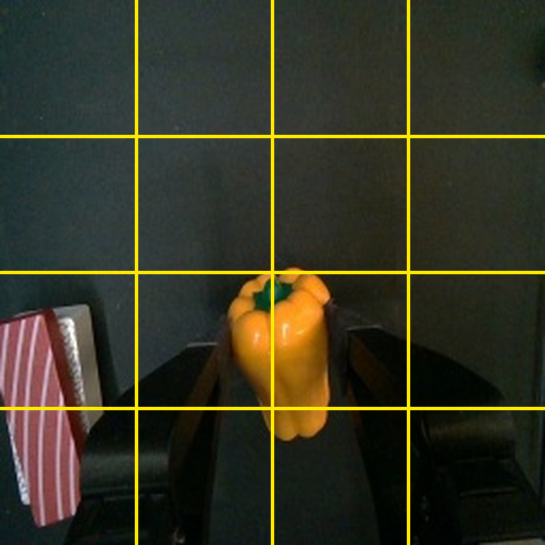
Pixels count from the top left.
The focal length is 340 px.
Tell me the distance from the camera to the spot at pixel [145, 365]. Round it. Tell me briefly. 18 centimetres.
